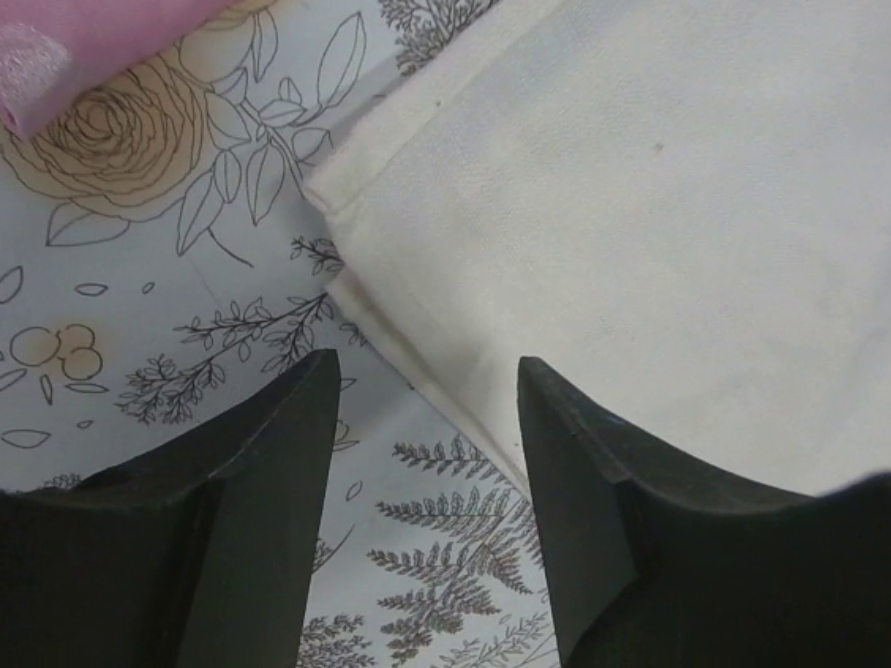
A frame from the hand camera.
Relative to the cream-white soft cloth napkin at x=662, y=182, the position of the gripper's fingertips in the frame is lower.
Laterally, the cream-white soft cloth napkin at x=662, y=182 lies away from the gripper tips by 7 centimeters to the right.
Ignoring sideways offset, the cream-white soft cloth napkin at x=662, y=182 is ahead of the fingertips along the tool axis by 5 centimeters.
